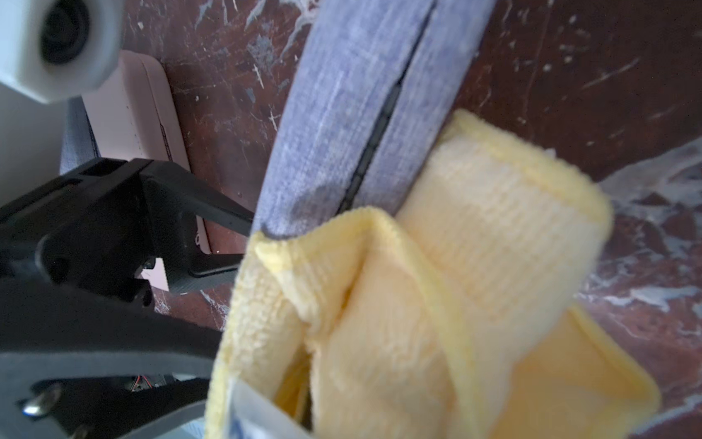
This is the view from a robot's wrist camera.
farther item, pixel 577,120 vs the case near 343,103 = pixel 577,120
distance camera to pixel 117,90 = 6.9 inches
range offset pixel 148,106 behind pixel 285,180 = 4.6 inches
